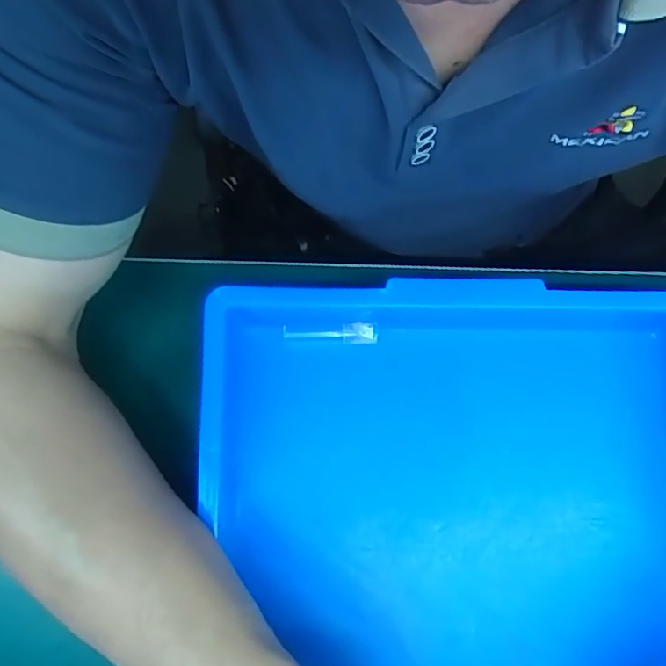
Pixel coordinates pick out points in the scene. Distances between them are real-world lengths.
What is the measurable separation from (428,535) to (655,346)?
183mm

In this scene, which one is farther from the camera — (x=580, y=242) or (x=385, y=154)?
(x=580, y=242)

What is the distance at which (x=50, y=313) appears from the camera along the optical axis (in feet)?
0.91

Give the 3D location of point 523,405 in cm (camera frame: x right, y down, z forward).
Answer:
(11.7, 4.5, 33.4)

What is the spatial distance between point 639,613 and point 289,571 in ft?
0.67

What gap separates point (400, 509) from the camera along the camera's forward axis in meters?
0.32

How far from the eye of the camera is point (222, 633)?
0.755 feet

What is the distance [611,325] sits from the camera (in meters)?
0.33

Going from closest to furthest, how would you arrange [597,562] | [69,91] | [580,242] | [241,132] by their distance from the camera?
1. [69,91]
2. [241,132]
3. [597,562]
4. [580,242]

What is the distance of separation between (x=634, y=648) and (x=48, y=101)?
1.340 feet

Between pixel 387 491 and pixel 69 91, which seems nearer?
pixel 69 91

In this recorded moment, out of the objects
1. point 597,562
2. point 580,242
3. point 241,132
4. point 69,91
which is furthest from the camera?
point 580,242

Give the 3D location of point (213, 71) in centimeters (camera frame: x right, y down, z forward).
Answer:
(-5.3, -11.5, 24.0)

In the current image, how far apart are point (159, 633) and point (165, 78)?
239mm

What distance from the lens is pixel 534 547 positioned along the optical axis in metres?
0.32

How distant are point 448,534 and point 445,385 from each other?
88 mm

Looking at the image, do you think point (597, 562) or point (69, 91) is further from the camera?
point (597, 562)

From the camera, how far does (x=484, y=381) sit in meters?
0.34

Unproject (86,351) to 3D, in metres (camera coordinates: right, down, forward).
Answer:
(-0.146, 0.011, 0.322)

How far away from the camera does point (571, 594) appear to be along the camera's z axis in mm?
315

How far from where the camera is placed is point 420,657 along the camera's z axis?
303mm

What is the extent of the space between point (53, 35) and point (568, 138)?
255 millimetres

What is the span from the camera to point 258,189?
19.70 inches
